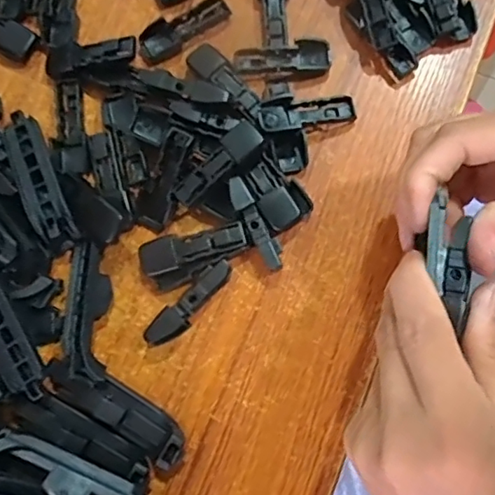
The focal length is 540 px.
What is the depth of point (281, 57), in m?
0.288
